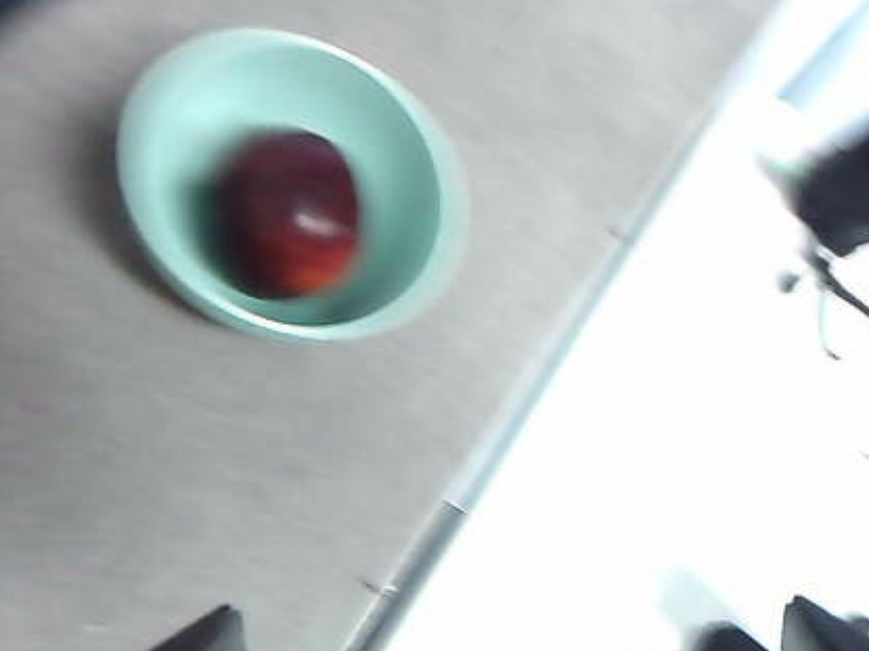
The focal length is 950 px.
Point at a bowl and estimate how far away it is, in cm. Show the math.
Pixel: (233, 84)
Edges: (119, 164), (464, 205)
Size in pixels = √((464 - 119)² + (205 - 164)²) = 347 px
Actual size ≈ 12.7 cm
Distance = focal length · actual size / size in pixels = 950 · 12.7 / 347 = 34.8 cm
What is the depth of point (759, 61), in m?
0.574
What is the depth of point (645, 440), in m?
0.461
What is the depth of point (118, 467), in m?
0.347
